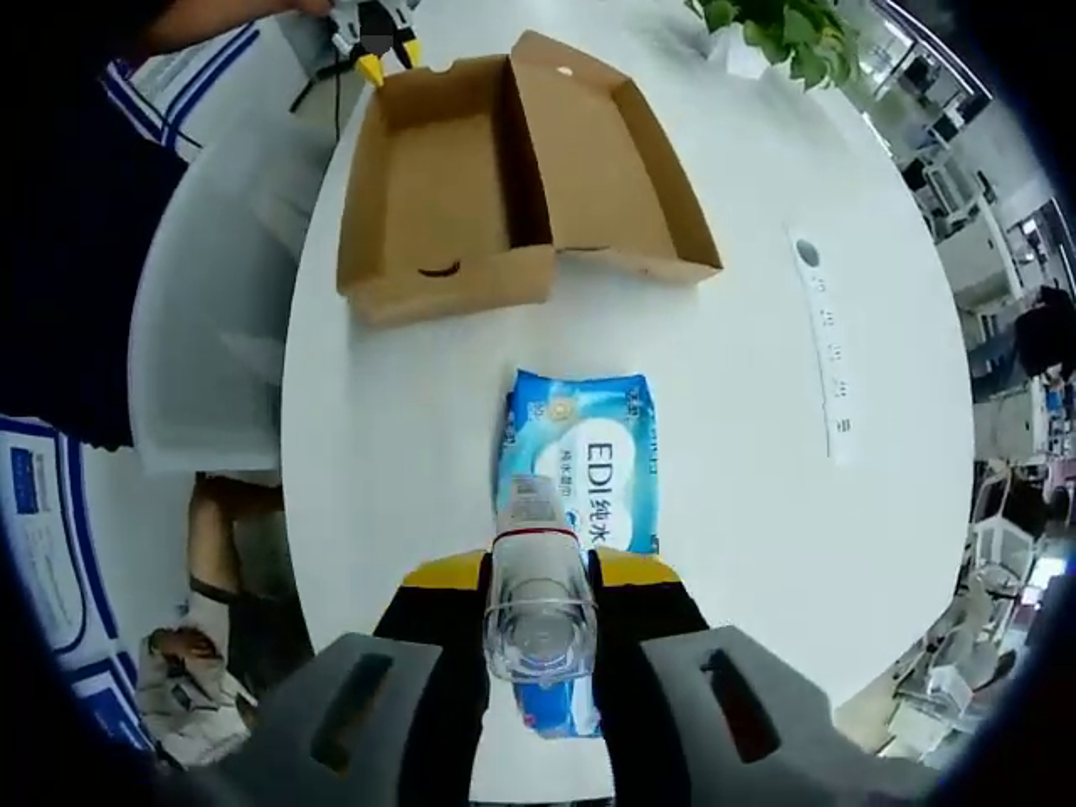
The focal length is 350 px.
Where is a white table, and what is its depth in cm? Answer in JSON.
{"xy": [755, 437], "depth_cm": 28.9}
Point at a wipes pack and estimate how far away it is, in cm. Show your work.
Position in the image: (577, 456)
Opposite edges: (496, 459), (657, 464)
Size in the image = √((657 − 496)² + (464 − 459)²) = 161 px
Real size ≈ 11.8 cm
Depth = focal length × real size / size in the image = 350 × 11.8 / 161 = 25.7 cm
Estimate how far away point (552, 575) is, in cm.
8.6
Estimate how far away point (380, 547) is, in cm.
27.3
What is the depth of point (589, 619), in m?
0.071
